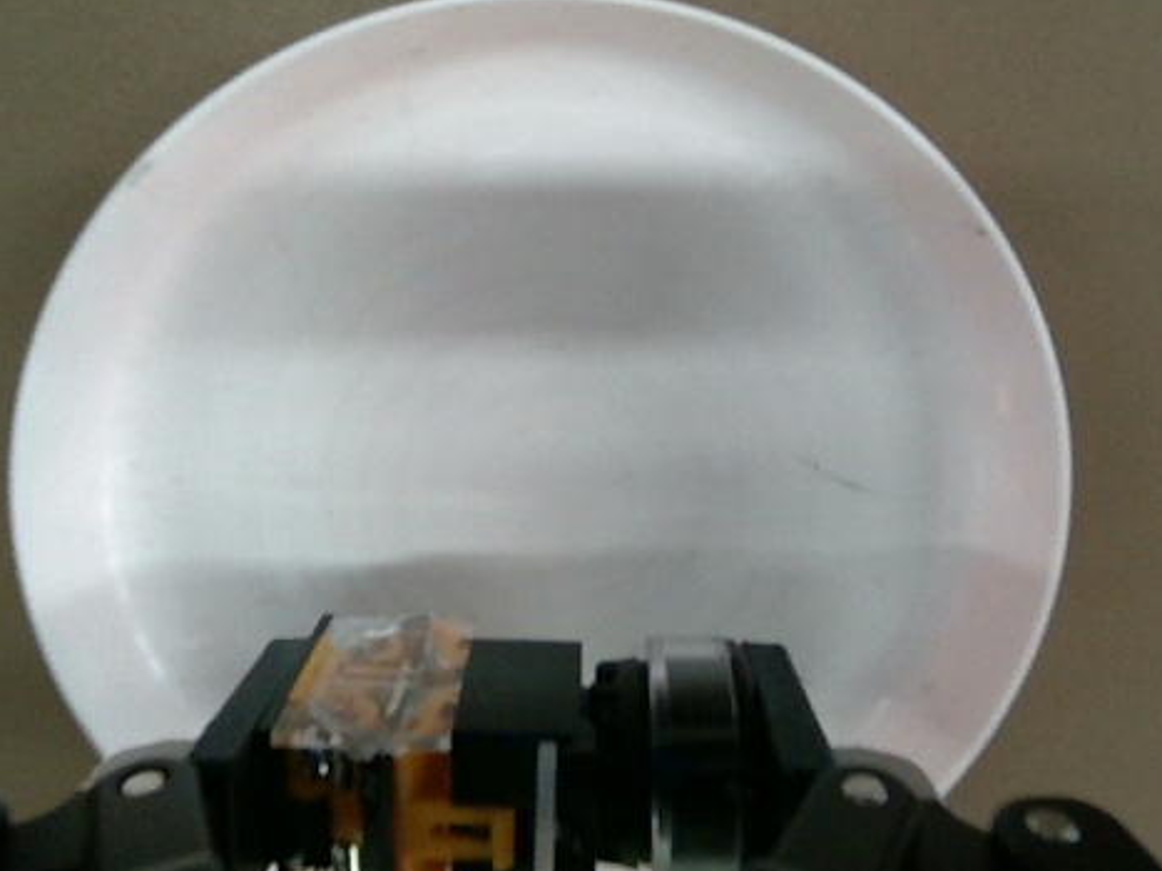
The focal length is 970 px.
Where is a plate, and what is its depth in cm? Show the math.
Position in the image: (546, 312)
Opposite edges: (28, 356), (1062, 402)
Apparent size = sqrt((1062 - 28)^2 + (402 - 356)^2) = 1035 px
Real size ≈ 17.4 cm
Distance = focal length * real size / apparent size = 970 * 17.4 / 1035 = 16.3 cm
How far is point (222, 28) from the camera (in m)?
0.165
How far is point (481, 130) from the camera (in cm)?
16.8
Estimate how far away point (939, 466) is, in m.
0.185
